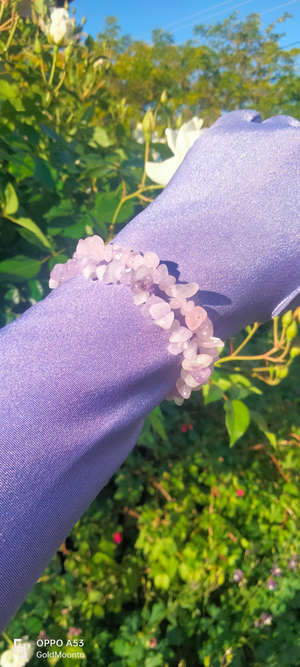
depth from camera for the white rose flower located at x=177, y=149 The white rose flower located at x=177, y=149 sits about 0.306 m away.
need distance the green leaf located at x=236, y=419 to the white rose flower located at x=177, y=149 Just about 0.200 m.
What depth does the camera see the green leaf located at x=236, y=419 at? Around 0.311 m.
